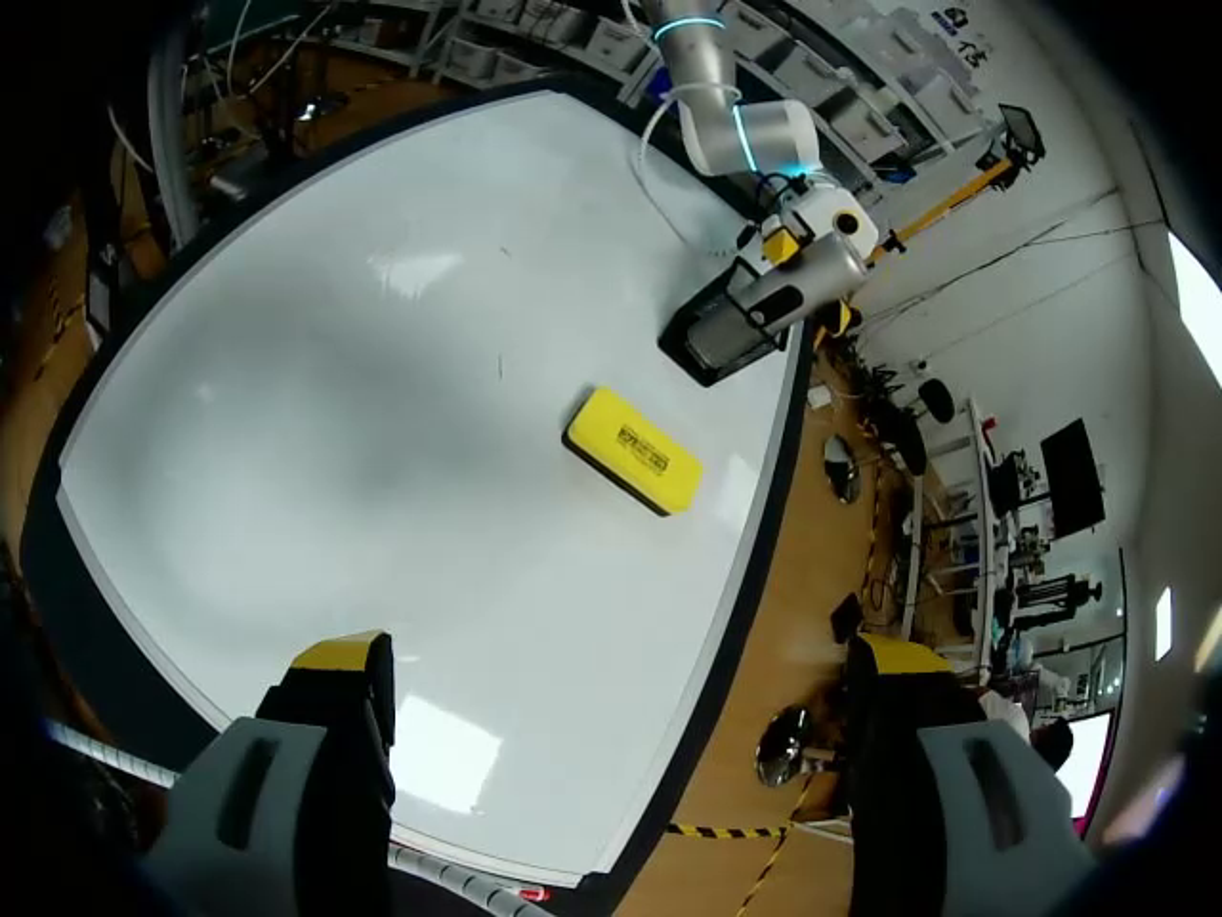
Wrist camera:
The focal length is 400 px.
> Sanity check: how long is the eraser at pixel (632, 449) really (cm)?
11 cm
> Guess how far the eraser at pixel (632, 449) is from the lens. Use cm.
30 cm
